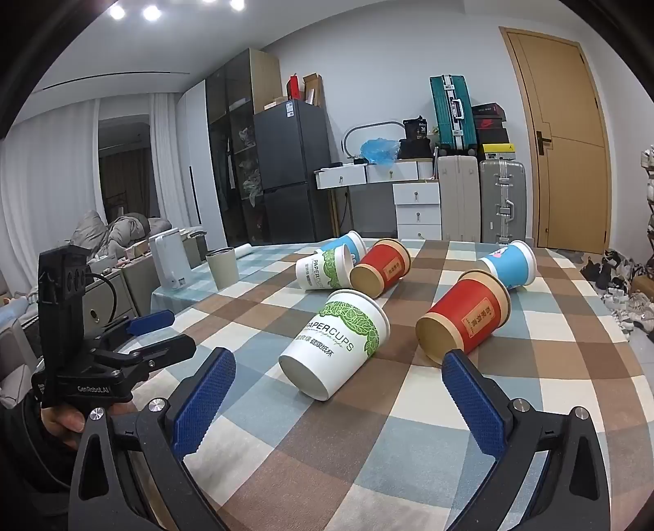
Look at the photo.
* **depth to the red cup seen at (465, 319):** 19 centimeters
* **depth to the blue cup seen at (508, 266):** 28 centimeters
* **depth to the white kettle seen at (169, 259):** 79 centimeters
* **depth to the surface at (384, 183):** 216 centimeters
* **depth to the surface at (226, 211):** 276 centimeters
